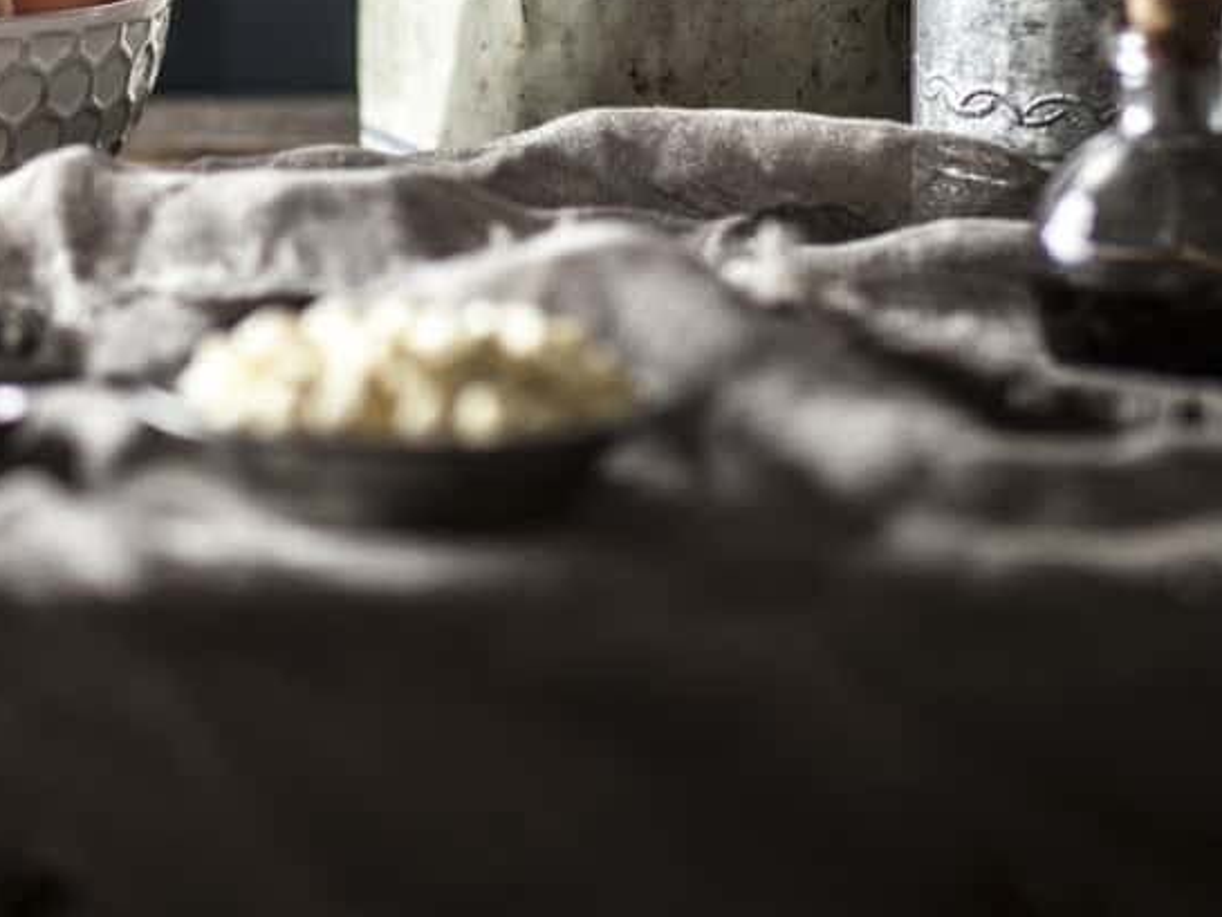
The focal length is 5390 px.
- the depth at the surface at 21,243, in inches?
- 50.3 in
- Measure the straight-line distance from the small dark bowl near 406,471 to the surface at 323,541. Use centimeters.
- 2.2 cm
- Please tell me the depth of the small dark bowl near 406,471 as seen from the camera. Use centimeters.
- 110.3 cm
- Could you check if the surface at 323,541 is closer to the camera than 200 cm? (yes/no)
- yes
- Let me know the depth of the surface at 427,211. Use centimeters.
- 128.9 cm
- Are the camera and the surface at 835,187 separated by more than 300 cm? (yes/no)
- no
